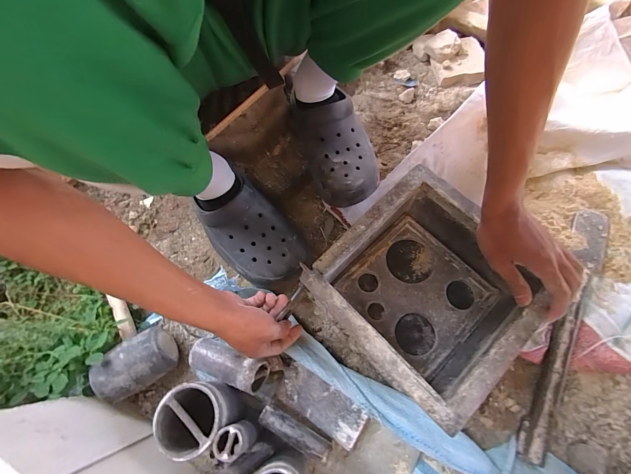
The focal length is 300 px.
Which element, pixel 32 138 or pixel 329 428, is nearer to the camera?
pixel 32 138

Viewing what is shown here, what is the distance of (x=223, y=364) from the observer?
1.337ft

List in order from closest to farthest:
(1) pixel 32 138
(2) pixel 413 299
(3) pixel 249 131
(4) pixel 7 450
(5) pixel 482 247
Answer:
(1) pixel 32 138 → (4) pixel 7 450 → (5) pixel 482 247 → (2) pixel 413 299 → (3) pixel 249 131

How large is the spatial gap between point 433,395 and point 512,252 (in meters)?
0.191

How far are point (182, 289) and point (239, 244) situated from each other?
15.3 cm

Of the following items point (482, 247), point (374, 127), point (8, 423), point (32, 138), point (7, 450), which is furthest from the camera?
point (374, 127)

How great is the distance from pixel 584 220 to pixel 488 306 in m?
0.245

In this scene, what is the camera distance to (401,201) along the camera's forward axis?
0.422m

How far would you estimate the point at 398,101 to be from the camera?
1.998ft

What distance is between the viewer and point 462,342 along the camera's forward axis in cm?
44.1

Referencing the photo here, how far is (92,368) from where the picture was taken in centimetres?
39.6

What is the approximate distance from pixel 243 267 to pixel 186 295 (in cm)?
14.6

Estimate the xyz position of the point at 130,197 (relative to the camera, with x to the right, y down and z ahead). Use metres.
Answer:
(-0.360, -0.077, 0.588)

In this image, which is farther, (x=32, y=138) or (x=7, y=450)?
(x=7, y=450)

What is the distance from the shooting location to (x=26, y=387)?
386 mm

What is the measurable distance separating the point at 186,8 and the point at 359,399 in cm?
43.1

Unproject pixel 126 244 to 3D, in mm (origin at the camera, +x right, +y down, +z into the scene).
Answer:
(-187, 7, 301)

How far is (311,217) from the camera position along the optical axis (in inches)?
21.51

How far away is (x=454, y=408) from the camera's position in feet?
1.074

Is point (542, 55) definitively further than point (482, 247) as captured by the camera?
No

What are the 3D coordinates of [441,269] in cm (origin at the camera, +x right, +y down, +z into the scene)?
(20.2, 5.3, 48.5)

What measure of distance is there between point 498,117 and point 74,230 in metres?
0.432

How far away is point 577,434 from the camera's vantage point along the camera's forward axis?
1.374ft
